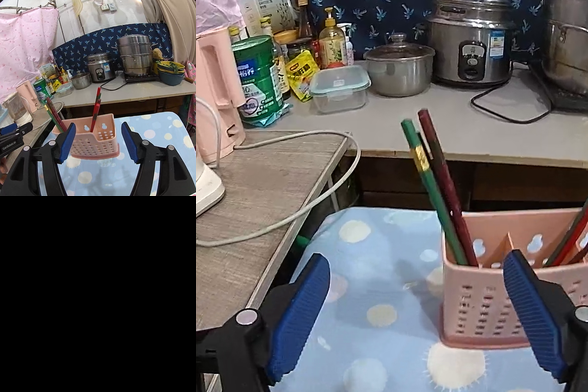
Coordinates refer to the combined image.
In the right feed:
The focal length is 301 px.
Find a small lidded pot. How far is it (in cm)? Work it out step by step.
Location: (399, 67)
Edges: (364, 60), (433, 70)
Span in the image = √((433 - 364)² + (70 - 60)²) = 70 px
Real span ≈ 18.1 cm
Depth = focal length · real span / span in the image = 301 · 18.1 / 70 = 77.8 cm
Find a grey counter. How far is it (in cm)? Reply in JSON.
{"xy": [510, 130], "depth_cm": 60.2}
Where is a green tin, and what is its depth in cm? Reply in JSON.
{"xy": [261, 77], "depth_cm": 59.3}
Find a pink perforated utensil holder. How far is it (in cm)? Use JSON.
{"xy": [484, 304], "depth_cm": 23.4}
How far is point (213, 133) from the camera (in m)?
0.47
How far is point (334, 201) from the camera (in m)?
0.62
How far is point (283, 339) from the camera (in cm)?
6.7
